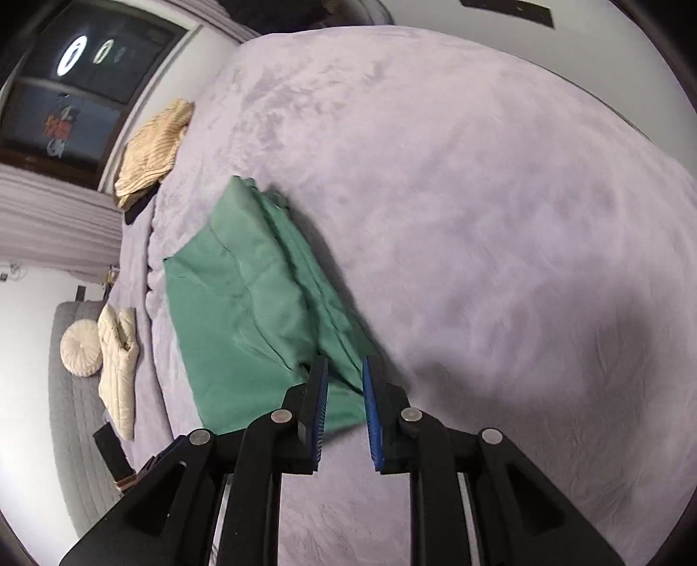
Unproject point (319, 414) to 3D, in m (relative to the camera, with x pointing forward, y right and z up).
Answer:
(0.080, -0.007, -0.038)

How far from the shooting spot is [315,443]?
0.070 meters

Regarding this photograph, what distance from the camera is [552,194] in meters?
0.114

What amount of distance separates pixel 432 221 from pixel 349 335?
9.5 centimetres

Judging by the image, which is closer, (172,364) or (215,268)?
(215,268)

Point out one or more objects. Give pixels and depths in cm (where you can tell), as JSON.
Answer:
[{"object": "dark window", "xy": [65, 87]}, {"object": "round cushion", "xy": [80, 348]}, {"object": "garment", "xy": [244, 314], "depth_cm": 25.1}]

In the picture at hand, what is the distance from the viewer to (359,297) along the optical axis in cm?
20.2

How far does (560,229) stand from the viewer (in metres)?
0.110

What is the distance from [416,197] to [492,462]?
0.169 meters

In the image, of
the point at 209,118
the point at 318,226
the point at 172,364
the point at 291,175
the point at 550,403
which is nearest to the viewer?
the point at 550,403

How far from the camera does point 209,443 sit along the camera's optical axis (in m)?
0.063

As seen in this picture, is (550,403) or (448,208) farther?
(448,208)

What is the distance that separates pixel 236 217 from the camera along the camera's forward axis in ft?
0.821

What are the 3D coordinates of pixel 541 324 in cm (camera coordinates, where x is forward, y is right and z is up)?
(11.2, 10.6, -1.5)

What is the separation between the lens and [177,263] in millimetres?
333

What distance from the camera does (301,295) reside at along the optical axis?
0.653ft

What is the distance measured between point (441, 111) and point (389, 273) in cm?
13.9

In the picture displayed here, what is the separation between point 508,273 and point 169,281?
0.415 meters
